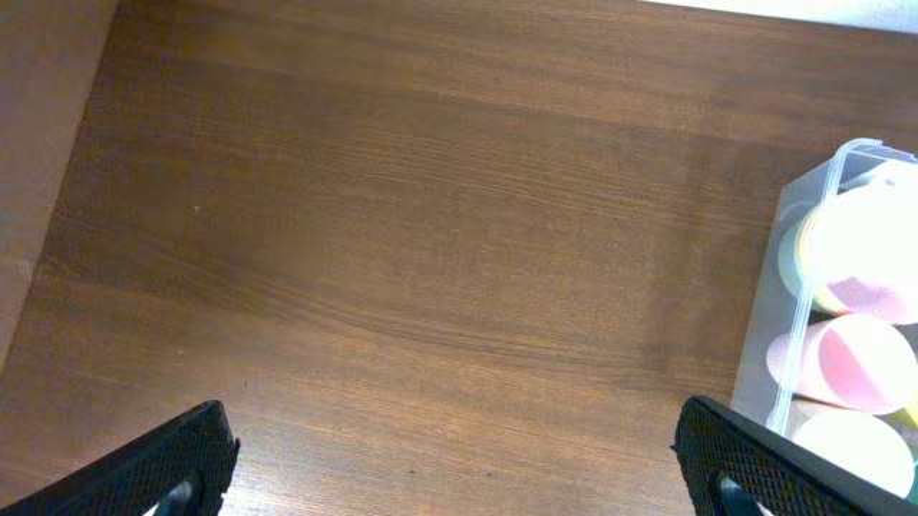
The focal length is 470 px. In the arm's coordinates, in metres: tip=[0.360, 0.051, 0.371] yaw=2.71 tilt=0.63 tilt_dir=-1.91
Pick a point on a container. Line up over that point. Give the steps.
Container: at (768, 330)
Going straight down, the gripper lands at: (483, 357)
Offset right in the picture ≈ 0.257 m
Offset up in the picture ≈ 0.028 m
Picture right, in the arm's axes = (cos(yaw), sin(yaw)) = (cos(2.71), sin(2.71)) = (-0.908, 0.418)
Picture up, in the arm's axes = (-sin(yaw), cos(yaw)) = (-0.418, -0.908)
Move = offset right × picture right + offset up × picture up = 0.257 × (-0.908, 0.418) + 0.028 × (-0.418, -0.908) = (-0.245, 0.082) m
New position = tip + move = (0.360, 0.051) + (-0.245, 0.082) = (0.115, 0.133) m
Length of the move = √((-0.245)² + 0.082²) = 0.258 m
Already lined up (within 0.02 m)? 0.258 ≥ 0.02, so no
